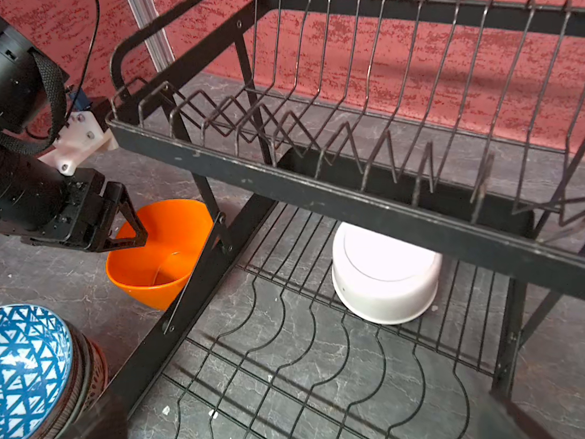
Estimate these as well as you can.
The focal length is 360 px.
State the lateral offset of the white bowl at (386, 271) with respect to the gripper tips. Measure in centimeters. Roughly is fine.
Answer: right: 8
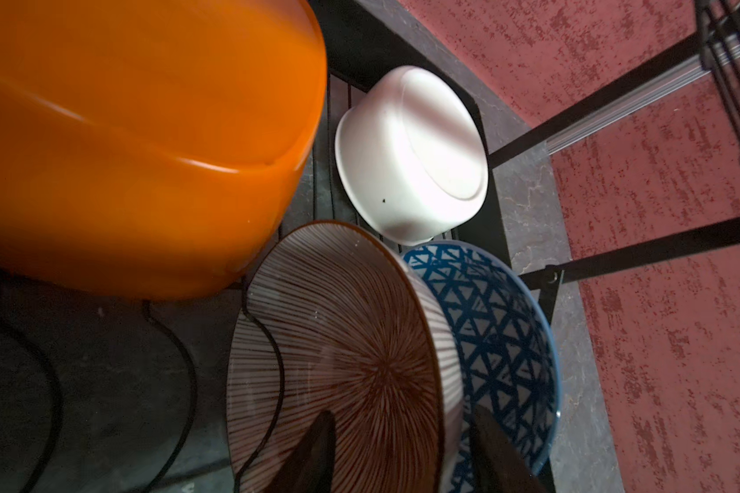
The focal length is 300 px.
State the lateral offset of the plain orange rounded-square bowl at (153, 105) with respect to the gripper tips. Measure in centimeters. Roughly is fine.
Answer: left: 5
